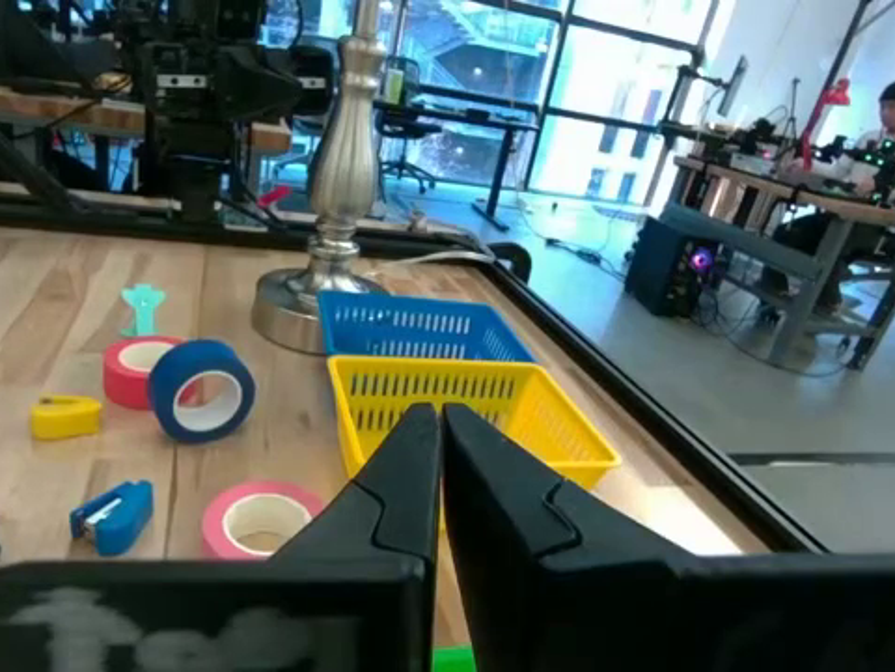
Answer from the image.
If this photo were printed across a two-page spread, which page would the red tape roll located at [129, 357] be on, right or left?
Left
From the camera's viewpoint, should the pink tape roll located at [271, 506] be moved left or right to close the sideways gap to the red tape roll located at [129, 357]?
Left
